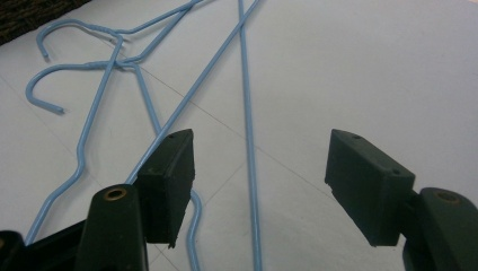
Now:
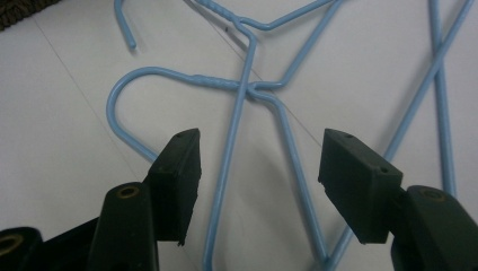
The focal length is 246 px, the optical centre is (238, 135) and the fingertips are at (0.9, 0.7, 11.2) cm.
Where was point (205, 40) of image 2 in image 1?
[94, 46]
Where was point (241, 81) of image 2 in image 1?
[111, 58]
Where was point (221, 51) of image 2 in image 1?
[104, 49]
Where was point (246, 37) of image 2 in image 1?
[117, 38]
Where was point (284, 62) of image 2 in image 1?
[144, 48]
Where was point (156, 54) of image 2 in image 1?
[63, 59]
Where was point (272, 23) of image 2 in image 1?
[135, 28]
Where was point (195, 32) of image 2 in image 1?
[89, 44]
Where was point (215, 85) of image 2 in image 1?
[98, 65]
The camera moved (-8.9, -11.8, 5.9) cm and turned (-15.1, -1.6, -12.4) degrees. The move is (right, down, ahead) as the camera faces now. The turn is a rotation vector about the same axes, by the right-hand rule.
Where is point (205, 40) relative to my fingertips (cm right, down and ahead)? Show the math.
Same point in image 1: (94, 46)
Lens distortion: small
With the camera's turn undone = (94, 46) rotated by (15.1, 1.6, 12.4) degrees = (113, -69)
Shift in y = -69 - 40 = -109 px
Pixels from centre = -69 - 135 = -204 px
Depth = (focal length · move down - pixels from centre · move ahead) / shift = (246 · (-11.8) - (-204) · 5.9) / (-109) = (-2902.8 - (-1203.6)) / (-109) = -1699.2 / (-109) = 15.6 cm
Right of the camera = (x - centre x) · depth / focal length = (205 - 238) · 15.6 / 246 = -2.1 cm
Down from the camera = (y - centre y) · depth / focal length = (40 - 135) · 15.6 / 246 = -6.0 cm
From the fingertips = (right, down, depth) - fingertips = (-2.1, -6.0, 15.6) - (0.9, 0.7, 11.2) = (-3.0, -6.7, 4.4) cm
Is that point where the fingertips would close? no
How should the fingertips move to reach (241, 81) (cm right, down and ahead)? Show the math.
Same point in image 1: (111, 58)
Lens distortion: small
With the camera's turn undone = (111, 58) rotated by (15.1, 1.6, 12.4) degrees = (131, -49)
Shift in y = -49 - 81 = -130 px
Pixels from centre = -49 - 135 = -184 px
Depth = (focal length · move down - pixels from centre · move ahead) / shift = (246 · (-11.8) - (-184) · 5.9) / (-130) = (-2902.8 - (-1085.6)) / (-130) = -1817.2 / (-130) = 14.0 cm
Right of the camera = (x - centre x) · depth / focal length = (241 - 238) · 14.0 / 246 = 0.2 cm
Down from the camera = (y - centre y) · depth / focal length = (81 - 135) · 14.0 / 246 = -3.1 cm
From the fingertips = (right, down, depth) - fingertips = (0.2, -3.1, 14.0) - (0.9, 0.7, 11.2) = (-0.7, -3.8, 2.8) cm
Is that point where the fingertips would close? no
